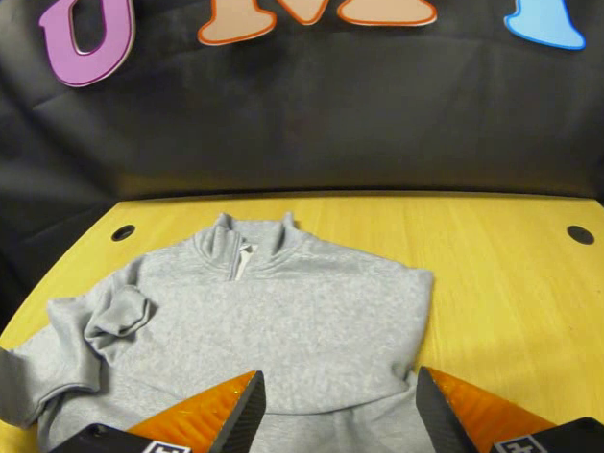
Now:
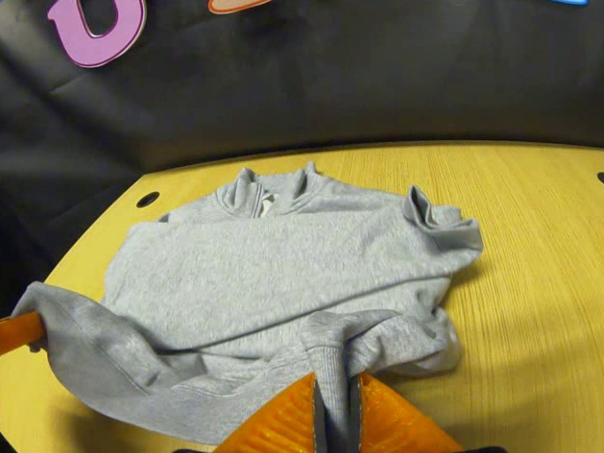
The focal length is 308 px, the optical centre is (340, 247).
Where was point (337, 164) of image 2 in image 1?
[314, 213]
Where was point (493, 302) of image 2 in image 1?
[458, 365]
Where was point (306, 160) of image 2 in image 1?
[284, 209]
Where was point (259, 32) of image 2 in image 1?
[247, 67]
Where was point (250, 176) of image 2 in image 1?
[228, 222]
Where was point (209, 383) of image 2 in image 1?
hidden
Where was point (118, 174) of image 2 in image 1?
[93, 199]
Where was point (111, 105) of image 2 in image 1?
[92, 128]
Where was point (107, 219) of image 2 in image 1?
[81, 248]
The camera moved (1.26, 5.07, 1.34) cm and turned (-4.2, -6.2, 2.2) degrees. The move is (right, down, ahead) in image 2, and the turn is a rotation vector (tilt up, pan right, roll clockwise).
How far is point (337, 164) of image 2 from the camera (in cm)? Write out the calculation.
Same point in image 1: (314, 213)
Lens distortion: too large to triangulate
Depth by eye: about 46.7 cm
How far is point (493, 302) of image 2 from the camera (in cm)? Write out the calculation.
Same point in image 1: (458, 365)
Lens distortion: too large to triangulate
Depth by eye: about 24.1 cm
